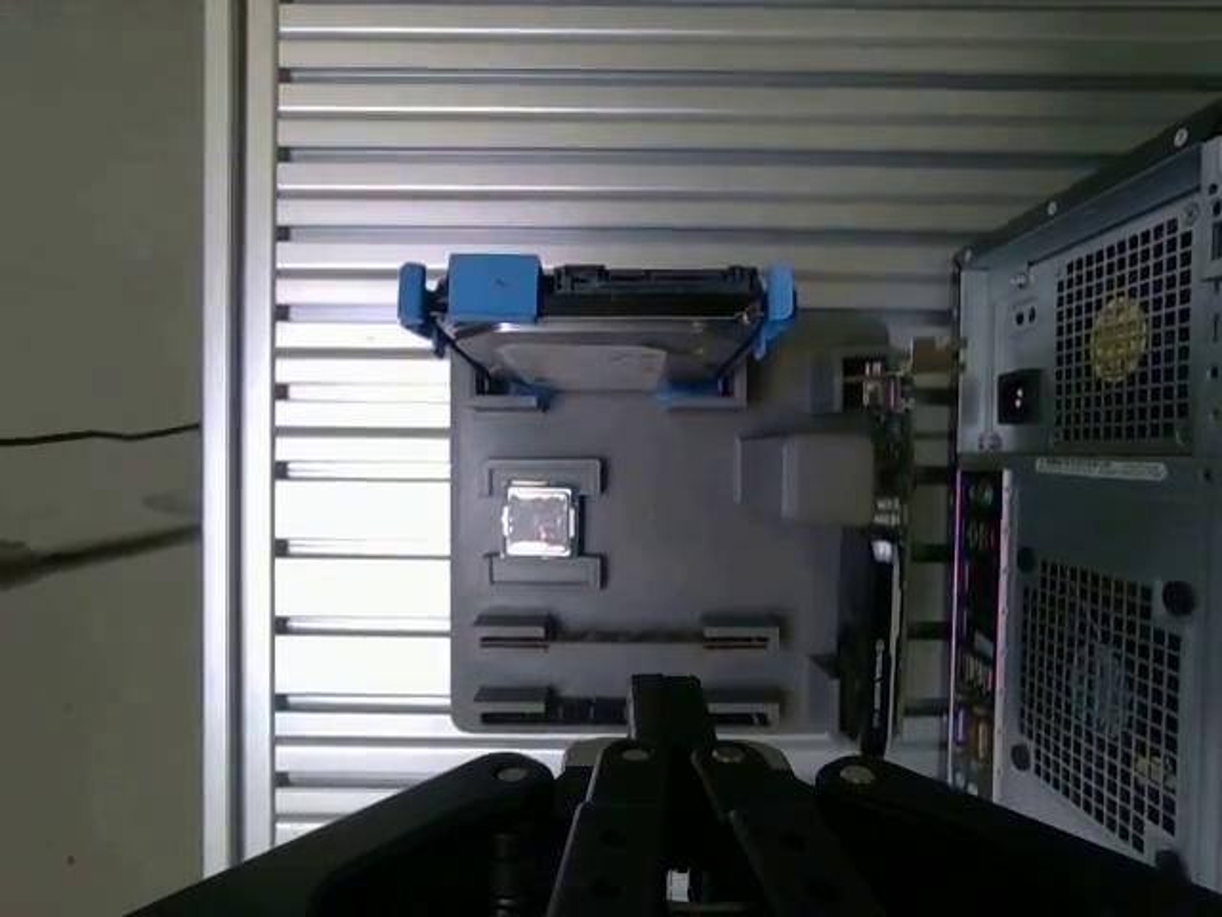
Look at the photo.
Query: Could a parallel gripper set to 0.021 m close around the small silver chip? Write 1 for yes and 0 for no.
Result: 0
Query: The small silver chip — depth? Report lengths in metres.
Result: Estimated at 0.360 m.
